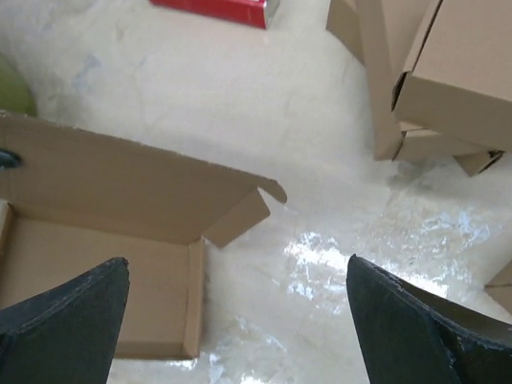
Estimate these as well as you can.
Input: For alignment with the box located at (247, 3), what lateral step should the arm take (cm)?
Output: 1.1cm right.
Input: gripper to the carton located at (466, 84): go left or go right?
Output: Right.
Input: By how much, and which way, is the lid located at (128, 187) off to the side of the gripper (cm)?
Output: 9.0cm left.
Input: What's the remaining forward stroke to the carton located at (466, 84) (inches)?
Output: 5.7in.
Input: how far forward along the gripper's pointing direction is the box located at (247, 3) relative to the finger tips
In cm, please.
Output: 42.3cm.
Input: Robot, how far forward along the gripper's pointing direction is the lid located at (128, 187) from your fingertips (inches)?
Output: 5.4in.
